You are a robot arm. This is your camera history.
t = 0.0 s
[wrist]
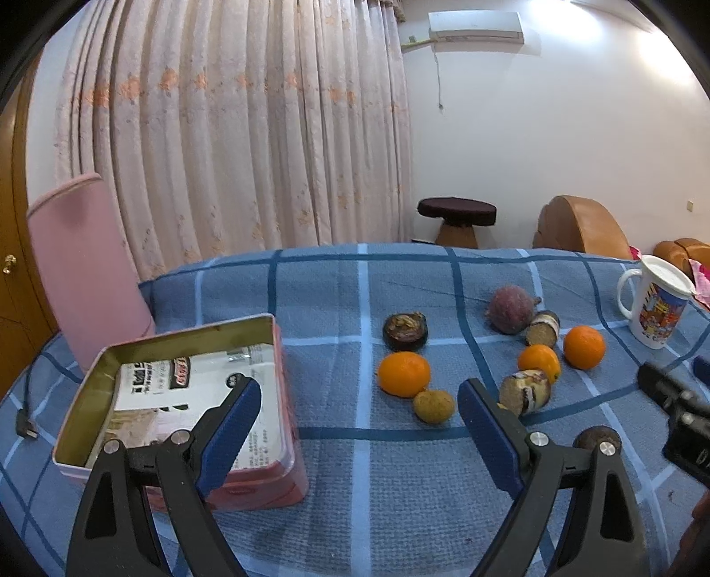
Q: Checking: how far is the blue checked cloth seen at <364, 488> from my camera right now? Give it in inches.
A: 5.3 inches
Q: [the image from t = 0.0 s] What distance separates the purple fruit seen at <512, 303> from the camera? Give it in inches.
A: 9.2 inches
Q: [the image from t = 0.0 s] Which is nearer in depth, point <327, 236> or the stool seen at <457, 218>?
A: Point <327, 236>
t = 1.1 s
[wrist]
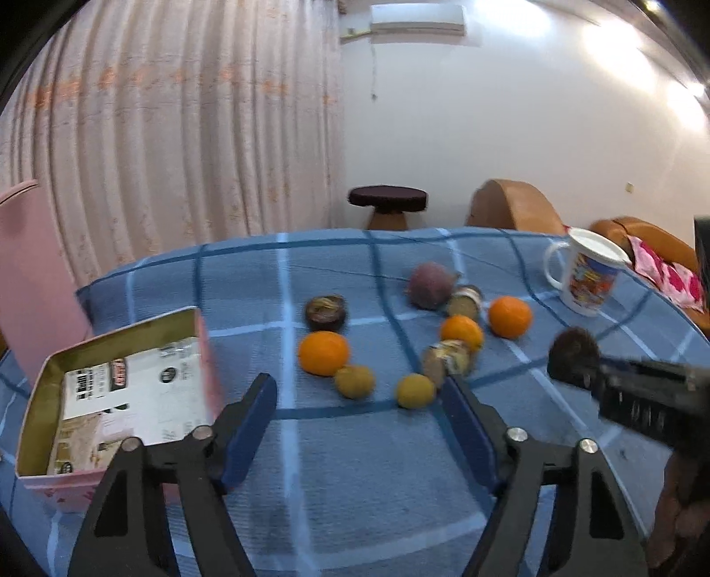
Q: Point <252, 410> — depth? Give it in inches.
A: 3.4 inches
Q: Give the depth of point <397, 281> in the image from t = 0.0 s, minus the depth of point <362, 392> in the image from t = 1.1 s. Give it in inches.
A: 4.2 inches
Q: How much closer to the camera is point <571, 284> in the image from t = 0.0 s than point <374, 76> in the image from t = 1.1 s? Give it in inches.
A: 59.3 inches
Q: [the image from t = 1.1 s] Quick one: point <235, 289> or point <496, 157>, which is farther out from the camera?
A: Point <496, 157>
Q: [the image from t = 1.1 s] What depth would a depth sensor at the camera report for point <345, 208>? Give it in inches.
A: 98.5 inches
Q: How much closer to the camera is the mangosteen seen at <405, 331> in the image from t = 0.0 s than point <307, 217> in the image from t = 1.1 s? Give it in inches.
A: 68.2 inches
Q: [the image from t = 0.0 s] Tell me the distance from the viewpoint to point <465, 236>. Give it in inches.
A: 74.3 inches
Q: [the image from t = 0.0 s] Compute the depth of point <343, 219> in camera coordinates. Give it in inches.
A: 63.8 inches
